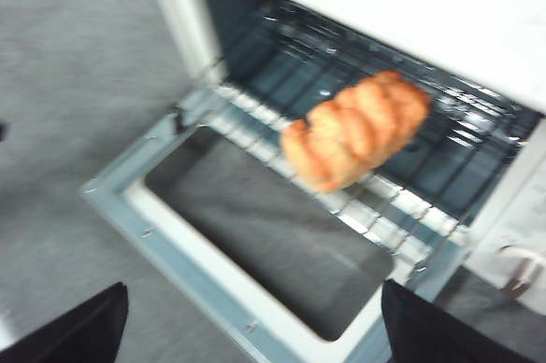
Operator: fingertips—the oven distance (centimeters)?
Robot: 25.4 centimetres
Operator: What about the bread, within 10 centimetres of the jaw tips?
Robot: no
